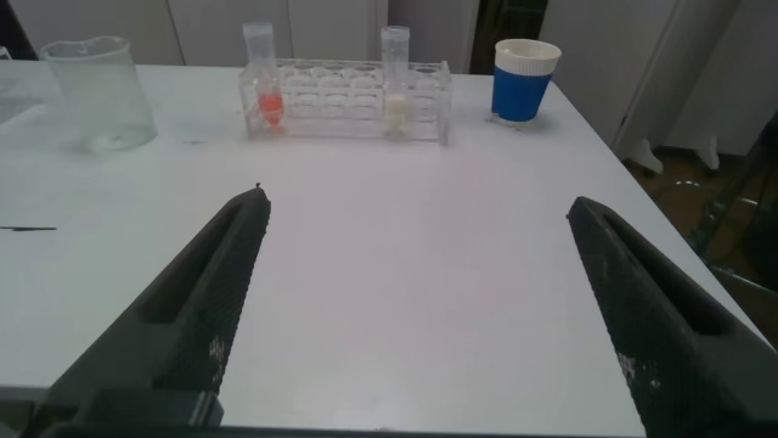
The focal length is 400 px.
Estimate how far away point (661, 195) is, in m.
1.545
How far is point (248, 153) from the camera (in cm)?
44.6
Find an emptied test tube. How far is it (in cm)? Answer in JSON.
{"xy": [395, 34], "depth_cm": 41.4}
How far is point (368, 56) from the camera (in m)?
1.096
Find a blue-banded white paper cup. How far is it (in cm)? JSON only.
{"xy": [528, 56], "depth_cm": 48.2}
